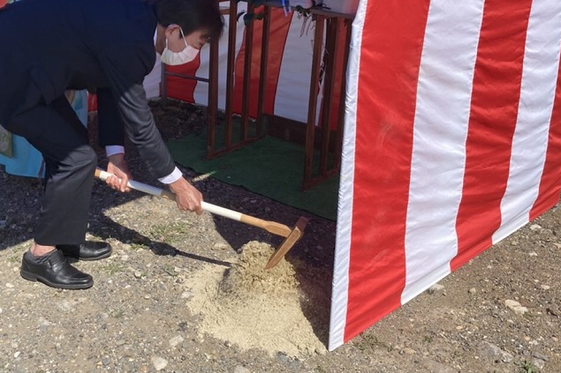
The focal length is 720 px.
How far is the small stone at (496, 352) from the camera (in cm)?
277.5
